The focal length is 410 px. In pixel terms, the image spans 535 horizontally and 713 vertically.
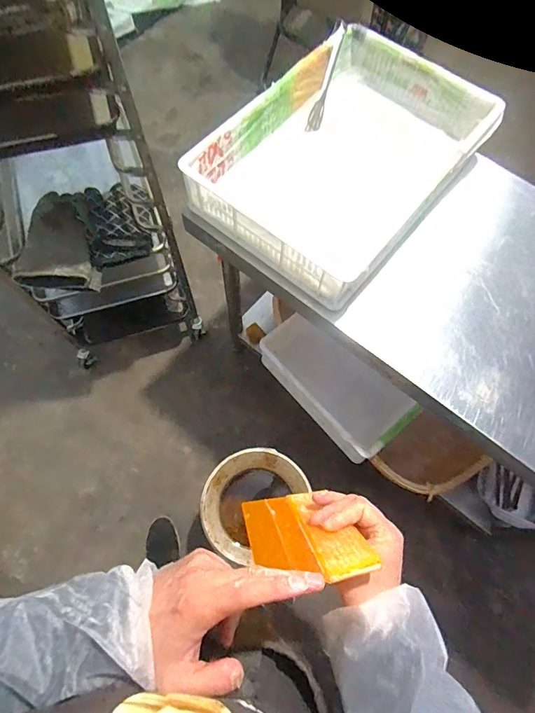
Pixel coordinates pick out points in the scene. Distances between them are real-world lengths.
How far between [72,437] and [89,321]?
438 mm

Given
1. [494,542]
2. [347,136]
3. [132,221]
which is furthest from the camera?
[494,542]

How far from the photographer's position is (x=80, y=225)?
1.076 metres

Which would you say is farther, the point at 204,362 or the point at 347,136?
the point at 204,362

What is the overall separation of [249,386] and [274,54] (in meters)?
1.750

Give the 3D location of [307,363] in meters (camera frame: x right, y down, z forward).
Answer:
(0.116, 0.019, 1.176)

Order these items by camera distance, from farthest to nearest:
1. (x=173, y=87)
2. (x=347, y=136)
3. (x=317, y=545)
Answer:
(x=173, y=87) > (x=347, y=136) > (x=317, y=545)

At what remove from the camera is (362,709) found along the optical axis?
13.91 inches

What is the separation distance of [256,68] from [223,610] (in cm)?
257.7

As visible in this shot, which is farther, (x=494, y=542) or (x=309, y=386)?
(x=494, y=542)

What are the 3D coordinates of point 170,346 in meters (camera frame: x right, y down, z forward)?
(-0.387, -0.041, 1.626)

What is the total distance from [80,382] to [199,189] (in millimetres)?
1050

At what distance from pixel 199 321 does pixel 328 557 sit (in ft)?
4.308

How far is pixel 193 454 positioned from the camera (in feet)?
4.935

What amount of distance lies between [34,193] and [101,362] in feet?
2.049

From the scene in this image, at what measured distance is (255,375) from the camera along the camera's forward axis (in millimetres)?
1535

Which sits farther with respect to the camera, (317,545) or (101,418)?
(101,418)

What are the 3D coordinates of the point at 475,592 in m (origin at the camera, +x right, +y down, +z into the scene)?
(0.710, 0.808, 1.392)

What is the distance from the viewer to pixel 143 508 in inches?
56.37

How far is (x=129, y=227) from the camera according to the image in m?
1.093

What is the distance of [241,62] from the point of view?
7.421ft

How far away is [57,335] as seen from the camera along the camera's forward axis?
1.611m

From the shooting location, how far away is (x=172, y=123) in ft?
6.910
